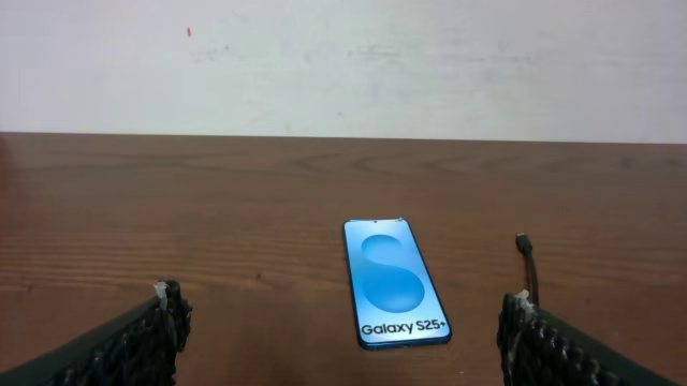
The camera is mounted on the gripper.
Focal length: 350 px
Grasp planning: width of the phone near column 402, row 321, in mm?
73 mm wide.
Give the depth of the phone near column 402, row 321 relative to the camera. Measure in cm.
28.1 cm from the camera.
